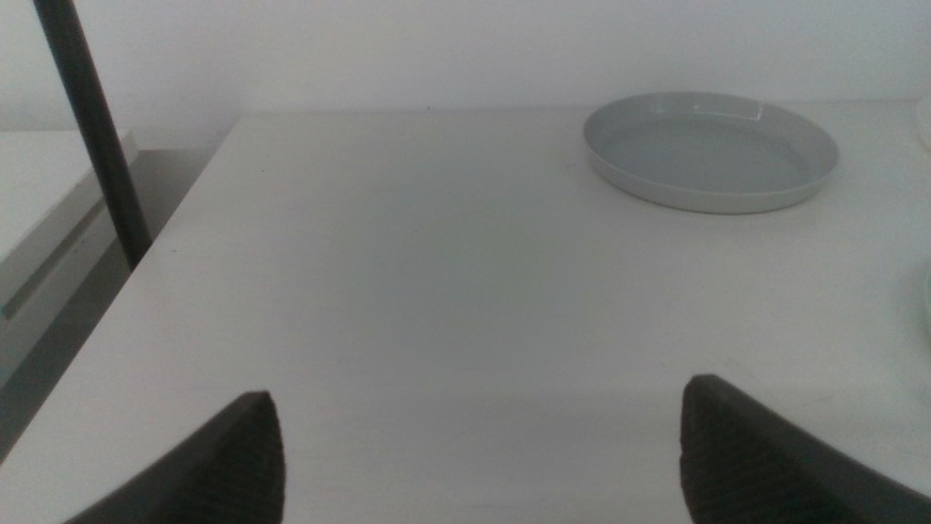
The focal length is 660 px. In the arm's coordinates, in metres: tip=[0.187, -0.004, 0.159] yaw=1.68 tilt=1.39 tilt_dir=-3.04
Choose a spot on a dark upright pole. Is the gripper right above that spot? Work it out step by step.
Dark upright pole: at (89, 131)
Where the gripper would land: below the picture
Offset right in the picture ≈ -0.224 m
Offset up in the picture ≈ 0.294 m
Picture right, in the arm's axes = (cos(yaw), sin(yaw)) = (cos(1.68), sin(1.68)) = (-0.109, 0.994)
Picture up, in the arm's axes = (-sin(yaw), cos(yaw)) = (-0.994, -0.109)
Move = offset right * picture right + offset up * picture up = -0.224 * (-0.109, 0.994) + 0.294 * (-0.994, -0.109) = (-0.268, -0.255) m
Goal = tip + move = (0.187, -0.004) + (-0.268, -0.255) = (-0.081, -0.259) m
Distance to move = sqrt((-0.268)^2 + (-0.255)^2) = 0.370 m
Lined up (within 0.02 m)? 0.370 >= 0.02, so no
